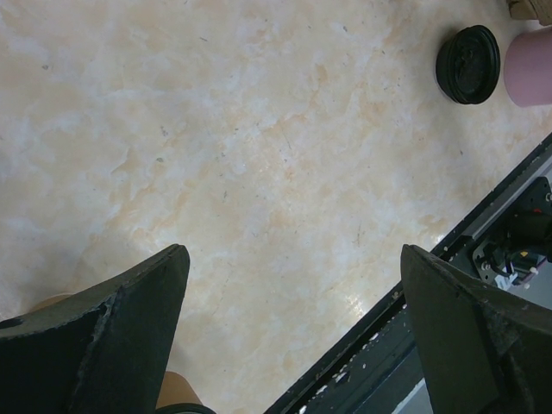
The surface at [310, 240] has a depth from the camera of 0.417 metres.
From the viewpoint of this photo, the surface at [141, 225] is 0.340 metres away.
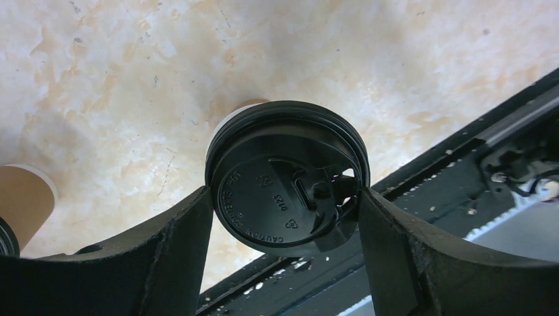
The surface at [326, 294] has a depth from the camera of 0.393 metres.
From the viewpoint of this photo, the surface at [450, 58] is 0.301 metres away.
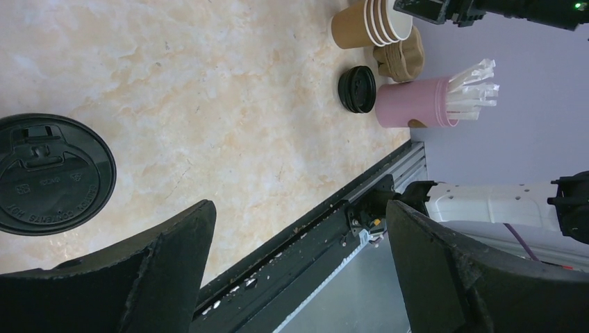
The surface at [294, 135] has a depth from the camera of 0.520 metres.
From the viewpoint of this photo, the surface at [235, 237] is 0.446 metres away.
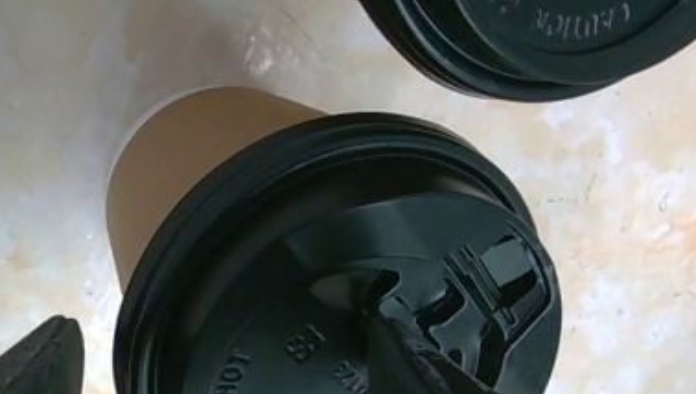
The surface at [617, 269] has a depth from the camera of 0.325 metres.
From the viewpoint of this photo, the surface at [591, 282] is 0.322 metres away.
